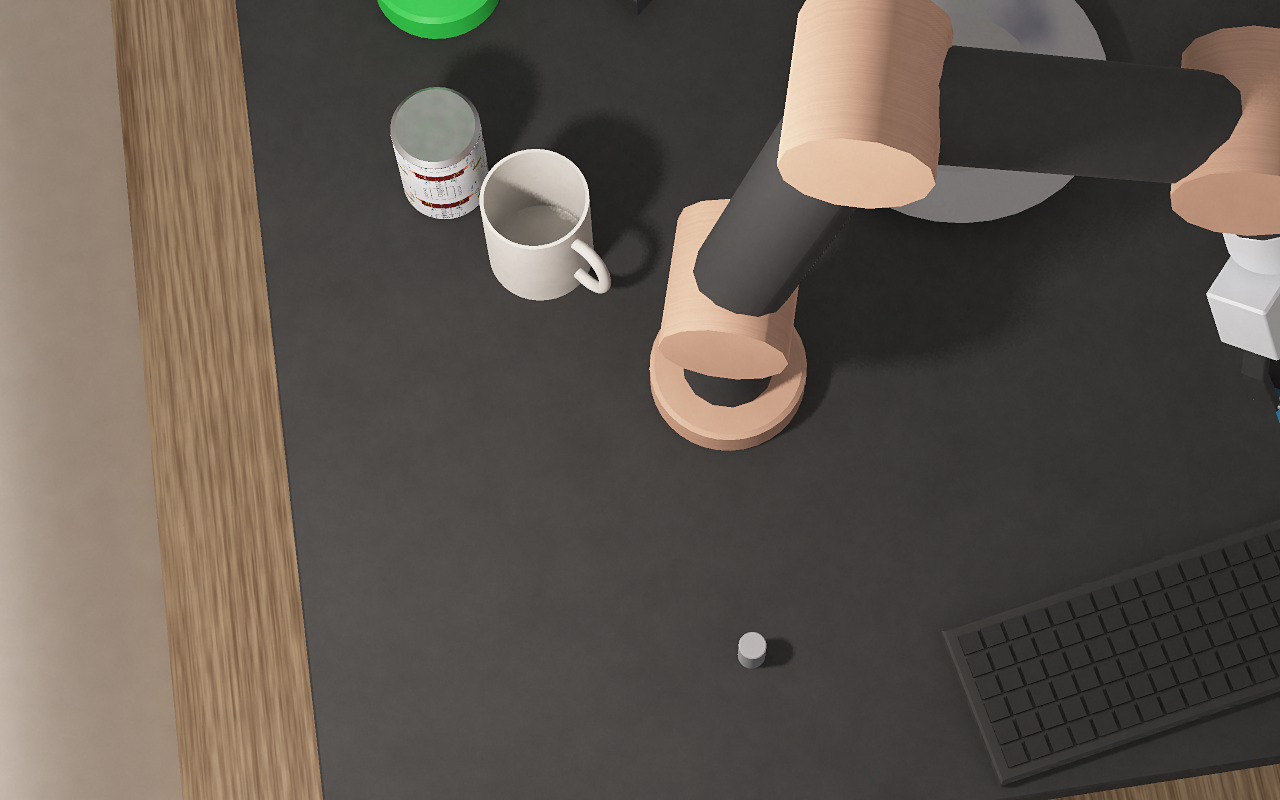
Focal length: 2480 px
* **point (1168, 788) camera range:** 2.8 meters.
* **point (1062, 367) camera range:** 2.1 meters.
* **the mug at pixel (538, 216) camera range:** 2.1 meters.
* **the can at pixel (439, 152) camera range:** 2.0 meters.
